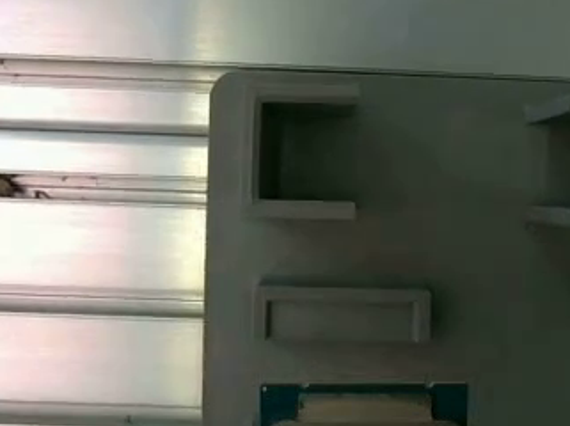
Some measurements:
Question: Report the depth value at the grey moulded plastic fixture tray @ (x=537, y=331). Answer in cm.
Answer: 23.9 cm

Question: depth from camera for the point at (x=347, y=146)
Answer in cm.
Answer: 23.7 cm

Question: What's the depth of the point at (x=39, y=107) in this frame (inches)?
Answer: 9.7 in

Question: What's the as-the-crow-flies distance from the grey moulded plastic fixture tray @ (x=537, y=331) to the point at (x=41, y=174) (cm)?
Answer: 18.1 cm

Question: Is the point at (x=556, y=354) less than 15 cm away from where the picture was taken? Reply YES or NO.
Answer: NO

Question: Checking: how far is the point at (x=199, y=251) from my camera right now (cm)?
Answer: 24.6 cm

